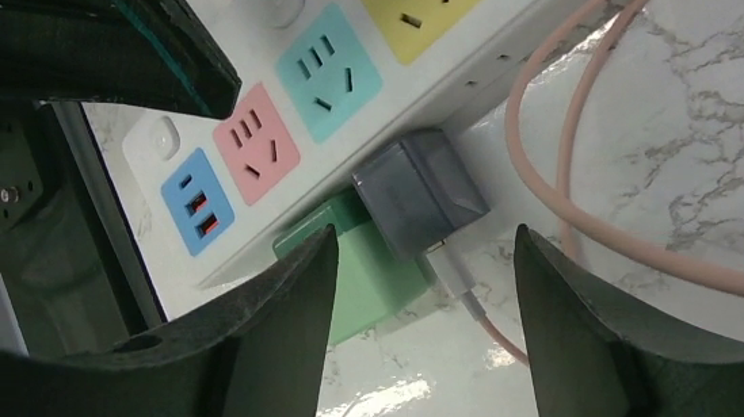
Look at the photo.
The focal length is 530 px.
Hand placement for shoving the pink outlet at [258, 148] toward the gripper: right or left side of it, from the camera's view?
left

If the wrist turned the camera away from the pink outlet, would it be turning right or left?
right

